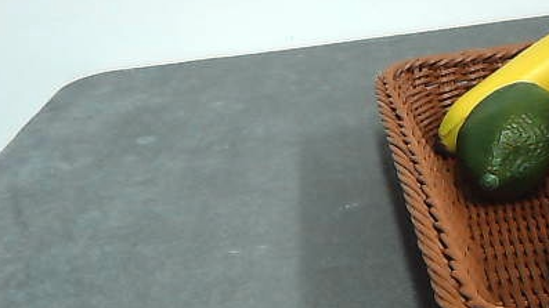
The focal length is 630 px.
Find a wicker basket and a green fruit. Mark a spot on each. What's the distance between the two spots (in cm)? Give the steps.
Wicker basket: at (486, 252), depth ~ 32.8 cm
Green fruit: at (510, 137), depth ~ 33.7 cm
Gap across the image ~ 6.3 cm
Depth gap = 33.7 - 32.8 = 0.9 cm
Straight-line distance = sqrt(gap across the image**2 + depth gap**2) = sqrt(6.3**2 + 0.9**2) = 6.4 cm
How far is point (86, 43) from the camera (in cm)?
69.8
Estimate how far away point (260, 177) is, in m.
0.456
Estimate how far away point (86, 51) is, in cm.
70.3
